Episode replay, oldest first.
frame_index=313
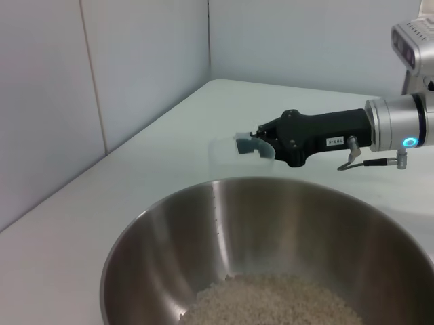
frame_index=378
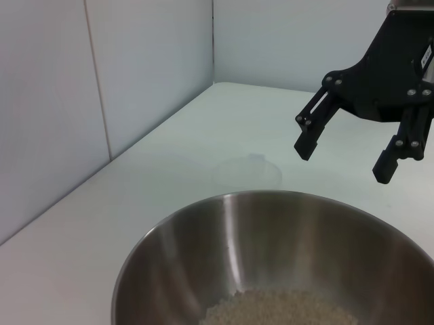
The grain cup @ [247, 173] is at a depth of 56.2 centimeters.
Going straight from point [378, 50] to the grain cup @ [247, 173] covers 26.8 centimeters.
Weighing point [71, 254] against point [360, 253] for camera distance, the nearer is point [360, 253].
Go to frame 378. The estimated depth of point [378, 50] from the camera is 32.8 centimeters.
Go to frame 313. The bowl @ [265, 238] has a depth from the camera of 38.7 centimeters.
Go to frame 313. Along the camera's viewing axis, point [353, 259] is 34.8 centimeters out.
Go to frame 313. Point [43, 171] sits 50.2 centimeters from the camera.
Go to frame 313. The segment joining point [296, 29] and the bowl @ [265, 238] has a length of 54.7 centimeters.
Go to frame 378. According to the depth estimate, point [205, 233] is 36.4 centimeters from the camera.
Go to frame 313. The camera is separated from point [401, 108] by 40.5 centimeters.
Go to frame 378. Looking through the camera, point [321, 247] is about 36.6 centimeters away.
